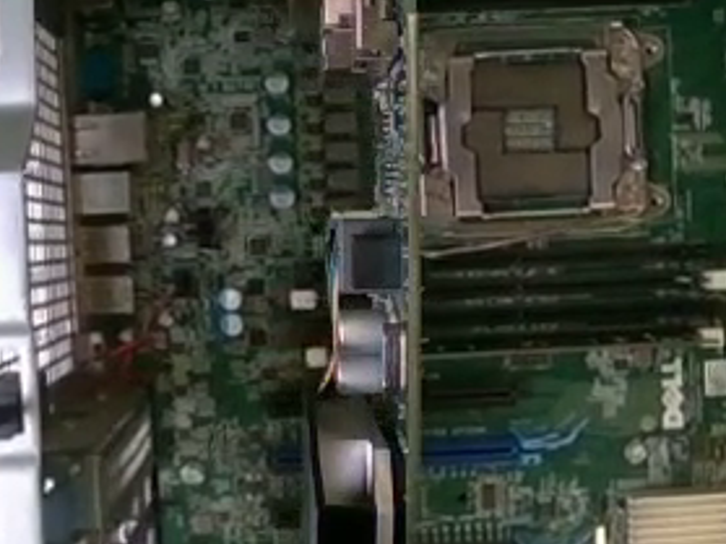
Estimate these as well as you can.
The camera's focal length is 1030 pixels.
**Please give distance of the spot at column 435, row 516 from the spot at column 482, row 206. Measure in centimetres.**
That's roughly 11.6 cm.

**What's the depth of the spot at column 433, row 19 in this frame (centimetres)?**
Roughly 37.6 cm from the viewpoint.

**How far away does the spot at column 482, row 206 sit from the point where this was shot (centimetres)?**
37.7 cm.

